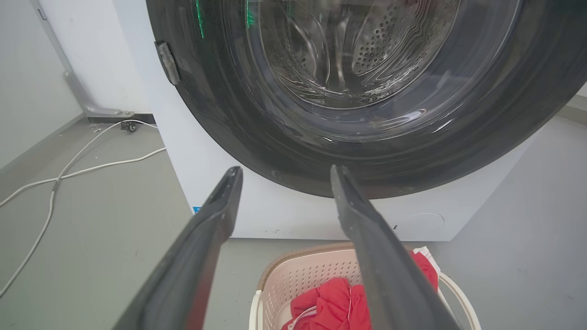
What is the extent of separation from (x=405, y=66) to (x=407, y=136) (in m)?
0.109

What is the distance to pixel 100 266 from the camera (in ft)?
1.707

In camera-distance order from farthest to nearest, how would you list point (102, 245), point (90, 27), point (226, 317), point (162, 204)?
point (90, 27), point (162, 204), point (102, 245), point (226, 317)

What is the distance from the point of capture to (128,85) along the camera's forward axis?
0.920 meters

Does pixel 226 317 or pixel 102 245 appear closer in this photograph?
pixel 226 317

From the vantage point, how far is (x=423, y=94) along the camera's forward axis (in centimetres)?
33.5

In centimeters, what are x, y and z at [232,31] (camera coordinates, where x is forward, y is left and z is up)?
(26.1, 7.0, 14.7)

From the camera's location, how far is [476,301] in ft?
1.510

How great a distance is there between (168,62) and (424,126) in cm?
33.8

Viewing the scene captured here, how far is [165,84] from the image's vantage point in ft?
0.991

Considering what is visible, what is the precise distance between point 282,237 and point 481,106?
447 mm

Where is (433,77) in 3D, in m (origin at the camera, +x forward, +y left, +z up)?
(0.325, -0.207, 0.118)

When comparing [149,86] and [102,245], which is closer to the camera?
[149,86]

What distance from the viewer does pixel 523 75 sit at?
25.0cm

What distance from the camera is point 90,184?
739 mm

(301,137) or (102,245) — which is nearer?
(301,137)

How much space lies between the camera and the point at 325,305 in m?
0.393

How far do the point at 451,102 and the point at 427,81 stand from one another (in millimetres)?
52

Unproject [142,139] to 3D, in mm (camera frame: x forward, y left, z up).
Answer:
(943, 634, 77)

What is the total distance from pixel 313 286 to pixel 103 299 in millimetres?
452

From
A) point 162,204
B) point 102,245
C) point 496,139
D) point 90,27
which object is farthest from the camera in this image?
point 90,27

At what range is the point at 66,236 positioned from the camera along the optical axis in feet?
1.913

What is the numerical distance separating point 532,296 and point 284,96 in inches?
27.25
